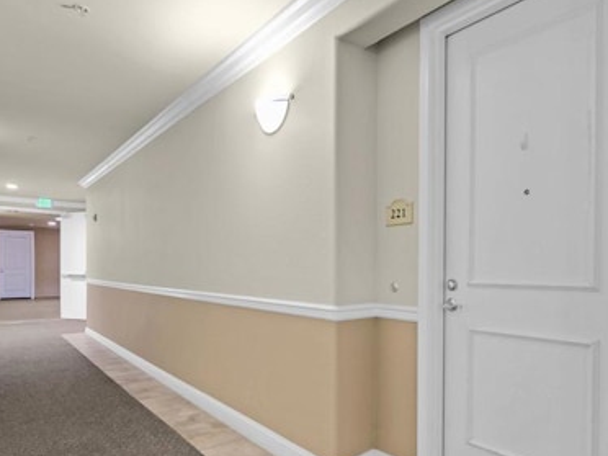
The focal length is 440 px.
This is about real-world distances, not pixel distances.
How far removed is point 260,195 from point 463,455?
1860 mm

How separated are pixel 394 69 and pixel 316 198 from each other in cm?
77

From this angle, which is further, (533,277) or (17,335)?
(17,335)

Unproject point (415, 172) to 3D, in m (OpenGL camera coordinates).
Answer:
(0.56, 0.26, -2.14)

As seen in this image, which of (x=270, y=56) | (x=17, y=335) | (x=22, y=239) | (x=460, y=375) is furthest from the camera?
(x=22, y=239)

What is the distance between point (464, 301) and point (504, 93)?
0.91 meters

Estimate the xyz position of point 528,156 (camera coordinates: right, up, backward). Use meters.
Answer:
(0.92, 0.29, -1.74)

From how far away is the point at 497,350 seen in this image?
1785mm

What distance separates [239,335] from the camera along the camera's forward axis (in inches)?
118

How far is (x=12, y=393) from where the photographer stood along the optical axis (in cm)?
396

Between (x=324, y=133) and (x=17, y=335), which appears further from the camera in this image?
(x=17, y=335)

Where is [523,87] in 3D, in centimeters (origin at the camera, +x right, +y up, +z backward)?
(91, 57, -179)

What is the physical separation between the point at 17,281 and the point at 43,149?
1108 cm

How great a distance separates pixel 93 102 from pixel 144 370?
2.56 meters

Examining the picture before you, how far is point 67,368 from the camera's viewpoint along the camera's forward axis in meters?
4.84

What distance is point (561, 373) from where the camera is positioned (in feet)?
5.10

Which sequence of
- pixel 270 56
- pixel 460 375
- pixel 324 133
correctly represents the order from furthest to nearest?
pixel 270 56 > pixel 324 133 > pixel 460 375

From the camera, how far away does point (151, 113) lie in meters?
4.25

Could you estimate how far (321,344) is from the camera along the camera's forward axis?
225cm

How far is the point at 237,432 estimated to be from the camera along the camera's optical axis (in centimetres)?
287

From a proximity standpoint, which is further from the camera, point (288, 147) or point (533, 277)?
point (288, 147)

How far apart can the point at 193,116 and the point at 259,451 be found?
8.57 feet

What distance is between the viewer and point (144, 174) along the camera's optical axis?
4.83m
